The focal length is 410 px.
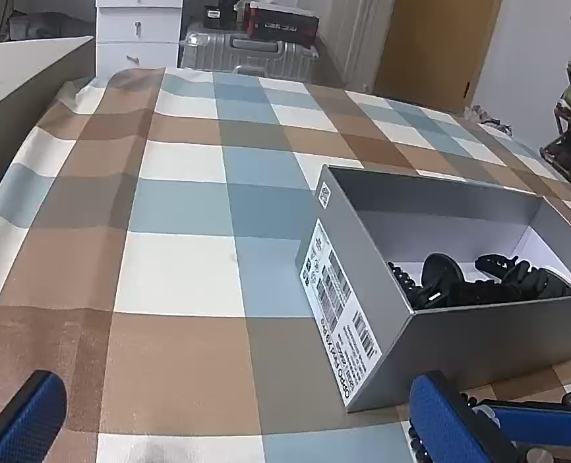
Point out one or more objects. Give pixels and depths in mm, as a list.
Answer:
- checked tablecloth [184,272]: 210 mm
- box [501,332]: 153 mm

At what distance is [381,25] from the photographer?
4.884 ft

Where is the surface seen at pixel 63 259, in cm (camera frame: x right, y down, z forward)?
(-11.9, 1.4, 19.5)

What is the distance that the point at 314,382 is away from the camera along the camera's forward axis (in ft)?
0.564

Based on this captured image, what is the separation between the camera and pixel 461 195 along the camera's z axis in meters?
0.232

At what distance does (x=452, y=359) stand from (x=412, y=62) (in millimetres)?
2303

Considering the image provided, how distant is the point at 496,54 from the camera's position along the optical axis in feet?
6.717

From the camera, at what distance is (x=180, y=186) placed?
27.8cm

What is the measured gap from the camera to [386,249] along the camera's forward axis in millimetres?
242

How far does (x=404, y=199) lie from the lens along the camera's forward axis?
223 millimetres

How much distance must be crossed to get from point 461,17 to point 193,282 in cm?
243.9

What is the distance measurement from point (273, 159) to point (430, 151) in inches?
8.36

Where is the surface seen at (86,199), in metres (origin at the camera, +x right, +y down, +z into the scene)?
(-0.129, -0.023, 0.242)

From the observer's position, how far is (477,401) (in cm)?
17.9

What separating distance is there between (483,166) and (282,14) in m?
1.055

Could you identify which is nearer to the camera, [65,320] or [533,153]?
[65,320]

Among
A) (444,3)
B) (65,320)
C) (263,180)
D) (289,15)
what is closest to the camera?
(65,320)

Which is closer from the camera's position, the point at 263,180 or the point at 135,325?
the point at 135,325
